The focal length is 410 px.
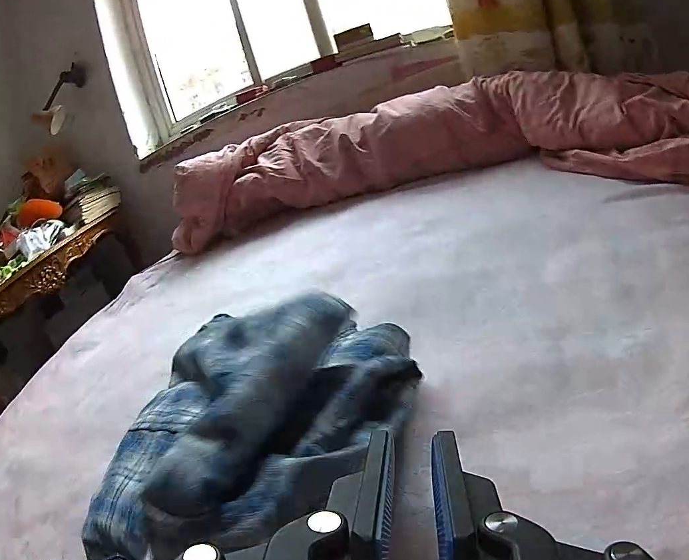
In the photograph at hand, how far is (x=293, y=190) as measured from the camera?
976mm

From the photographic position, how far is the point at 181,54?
1427 mm

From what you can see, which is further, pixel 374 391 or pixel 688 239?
pixel 688 239

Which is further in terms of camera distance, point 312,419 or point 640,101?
point 640,101

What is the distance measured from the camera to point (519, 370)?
284 mm

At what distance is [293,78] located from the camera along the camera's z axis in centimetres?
124.5

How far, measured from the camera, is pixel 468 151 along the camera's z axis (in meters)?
0.877

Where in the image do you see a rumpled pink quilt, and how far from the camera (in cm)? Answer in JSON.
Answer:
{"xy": [546, 115], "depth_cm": 72.6}

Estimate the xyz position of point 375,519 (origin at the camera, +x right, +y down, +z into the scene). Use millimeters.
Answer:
(5, 50, 75)

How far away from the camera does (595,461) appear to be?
0.187 metres

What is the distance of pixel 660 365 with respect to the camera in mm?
228

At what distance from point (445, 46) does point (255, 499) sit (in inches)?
49.19

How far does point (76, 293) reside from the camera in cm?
150.9

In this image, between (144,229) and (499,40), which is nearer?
(499,40)

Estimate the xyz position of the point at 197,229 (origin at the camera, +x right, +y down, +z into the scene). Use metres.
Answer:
(-0.385, -0.139, 1.017)

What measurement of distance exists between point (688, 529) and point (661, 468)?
4.5 cm

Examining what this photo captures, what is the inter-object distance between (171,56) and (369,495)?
72.93 inches

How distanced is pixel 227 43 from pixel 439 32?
2.643 ft
